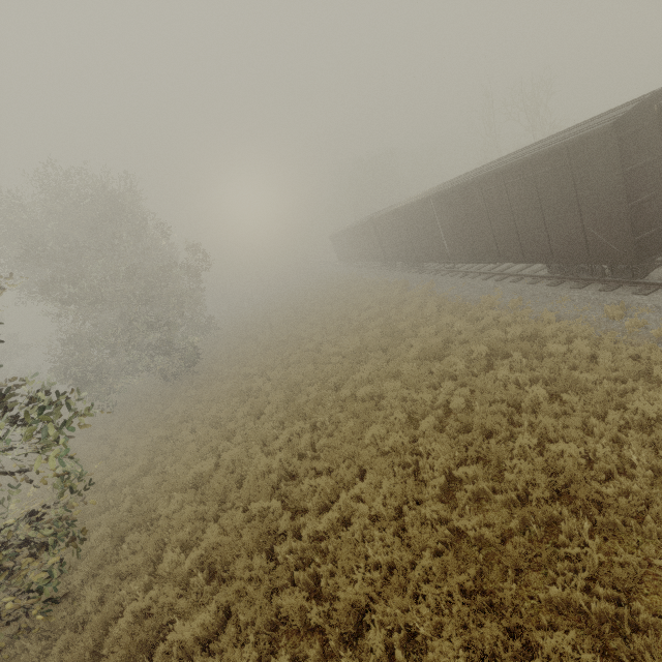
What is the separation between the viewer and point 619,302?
9836 millimetres

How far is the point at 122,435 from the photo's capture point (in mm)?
18906

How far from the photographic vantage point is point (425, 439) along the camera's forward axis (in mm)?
8398

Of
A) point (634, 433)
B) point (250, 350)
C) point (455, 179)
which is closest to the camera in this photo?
point (634, 433)

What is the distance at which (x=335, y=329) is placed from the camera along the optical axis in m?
20.2

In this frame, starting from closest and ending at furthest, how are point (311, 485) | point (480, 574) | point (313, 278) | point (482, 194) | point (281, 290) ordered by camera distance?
point (480, 574)
point (311, 485)
point (482, 194)
point (313, 278)
point (281, 290)

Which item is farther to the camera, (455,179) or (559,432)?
(455,179)

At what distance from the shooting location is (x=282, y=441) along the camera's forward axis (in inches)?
421

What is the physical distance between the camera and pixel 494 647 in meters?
4.23

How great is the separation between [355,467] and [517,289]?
10514 millimetres

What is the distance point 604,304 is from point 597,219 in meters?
2.45

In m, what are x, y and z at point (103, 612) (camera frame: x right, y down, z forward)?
(-4.91, 6.10, 7.16)

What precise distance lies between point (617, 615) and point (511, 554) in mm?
1326

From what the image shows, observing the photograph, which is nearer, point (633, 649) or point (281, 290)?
point (633, 649)

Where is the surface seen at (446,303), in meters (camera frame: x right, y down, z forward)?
(5.44, -1.29, 15.60)

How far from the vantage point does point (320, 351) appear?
61.4ft

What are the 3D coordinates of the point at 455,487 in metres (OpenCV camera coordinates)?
(2.68, 3.37, 7.11)

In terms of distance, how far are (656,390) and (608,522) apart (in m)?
3.43

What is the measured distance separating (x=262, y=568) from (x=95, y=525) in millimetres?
8128

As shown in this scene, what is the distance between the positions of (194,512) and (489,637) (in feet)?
26.9

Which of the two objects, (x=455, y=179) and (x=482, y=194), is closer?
(x=482, y=194)

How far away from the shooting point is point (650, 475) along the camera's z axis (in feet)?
18.1

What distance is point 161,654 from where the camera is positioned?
19.6 ft
